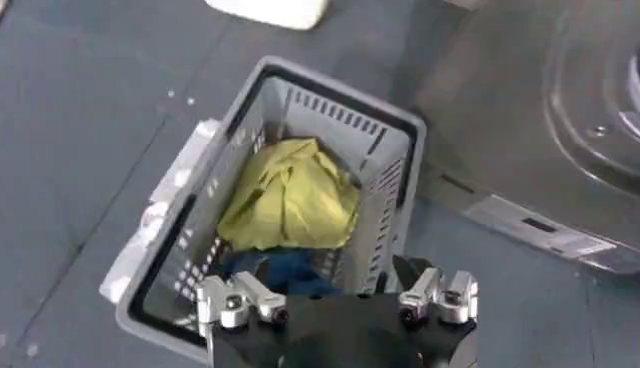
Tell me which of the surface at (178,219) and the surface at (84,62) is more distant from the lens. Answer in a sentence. Of the surface at (178,219) and the surface at (84,62), the more remote from the camera is the surface at (84,62).
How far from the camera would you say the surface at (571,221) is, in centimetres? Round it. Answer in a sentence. The z-distance from the camera to the surface at (571,221) is 62cm.
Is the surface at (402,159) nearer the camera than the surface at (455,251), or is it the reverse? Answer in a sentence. Checking the surface at (402,159) against the surface at (455,251), the one with less depth is the surface at (402,159).
